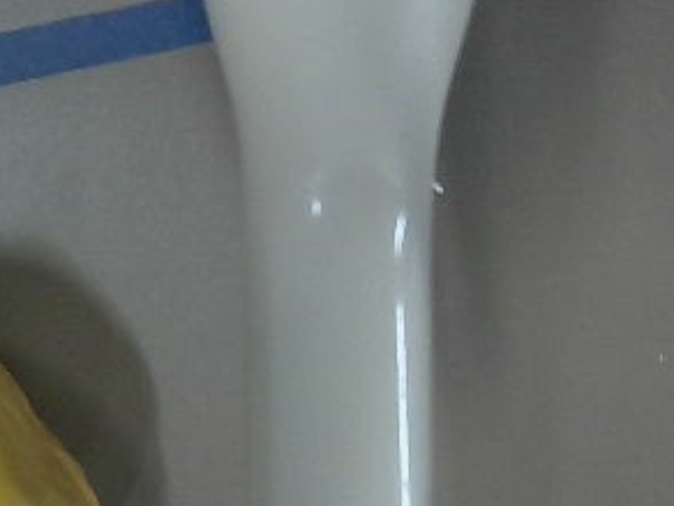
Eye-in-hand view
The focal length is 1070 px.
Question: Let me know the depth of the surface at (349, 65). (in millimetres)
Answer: about 125 mm

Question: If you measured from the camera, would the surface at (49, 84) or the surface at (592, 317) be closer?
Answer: the surface at (49, 84)

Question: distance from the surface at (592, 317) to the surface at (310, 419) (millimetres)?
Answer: about 140 mm

